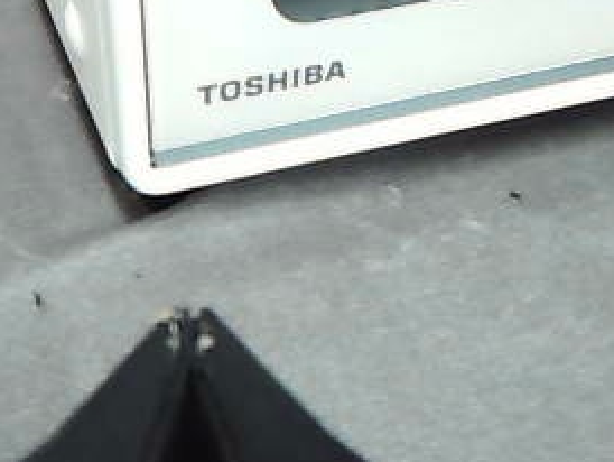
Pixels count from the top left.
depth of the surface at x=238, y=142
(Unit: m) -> From the viewpoint of this photo, the surface at x=238, y=142 is 0.274 m away.
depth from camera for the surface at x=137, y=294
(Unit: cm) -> Seen from the camera, the surface at x=137, y=294 lies at a depth of 27.9 cm.
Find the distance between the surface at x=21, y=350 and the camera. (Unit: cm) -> The camera sees the surface at x=21, y=350 at a depth of 26.3 cm.
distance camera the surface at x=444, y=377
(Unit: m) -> In camera coordinates, the surface at x=444, y=377 has a depth of 0.265 m.
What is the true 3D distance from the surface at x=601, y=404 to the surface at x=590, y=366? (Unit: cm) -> The surface at x=601, y=404 and the surface at x=590, y=366 are 1.2 cm apart.
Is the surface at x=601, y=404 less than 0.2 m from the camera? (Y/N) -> N
